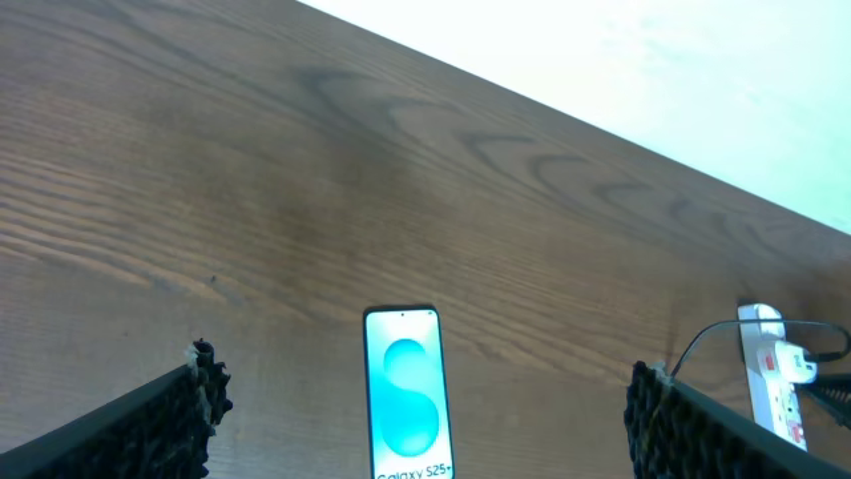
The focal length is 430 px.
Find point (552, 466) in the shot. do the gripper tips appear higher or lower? Higher.
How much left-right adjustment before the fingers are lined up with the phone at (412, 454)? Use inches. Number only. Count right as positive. -0.5
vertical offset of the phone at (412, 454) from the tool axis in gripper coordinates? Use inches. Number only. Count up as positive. -10.4
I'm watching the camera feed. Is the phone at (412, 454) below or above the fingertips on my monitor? Below.
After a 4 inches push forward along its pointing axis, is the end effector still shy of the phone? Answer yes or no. Yes.
